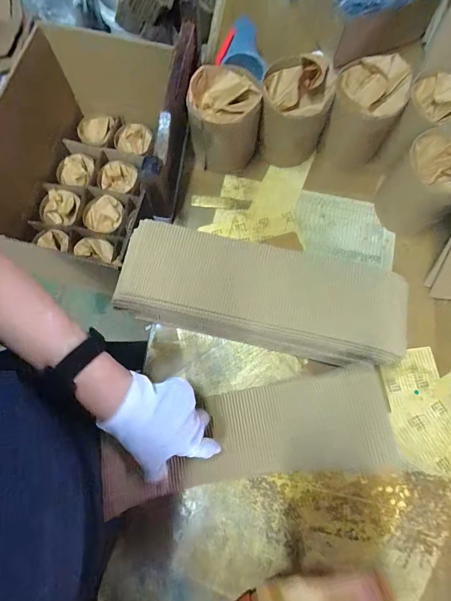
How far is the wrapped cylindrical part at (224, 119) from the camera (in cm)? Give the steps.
Endpoints: (224, 66), (224, 174)
True size ≈ 17.4 cm
Size in the image = 174 - 66 = 108 px
Focal length ≈ 320 px
Distance from the camera = focal length · true size / size in the image = 320 · 17.4 / 108 = 51.6 cm
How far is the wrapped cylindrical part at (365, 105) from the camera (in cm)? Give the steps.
Endpoints: (382, 55), (350, 170)
True size ≈ 18.7 cm
Size in the image = √((382 - 350)² + (170 - 55)²) = 119 px
Distance from the camera = focal length · true size / size in the image = 320 · 18.7 / 119 = 50.3 cm
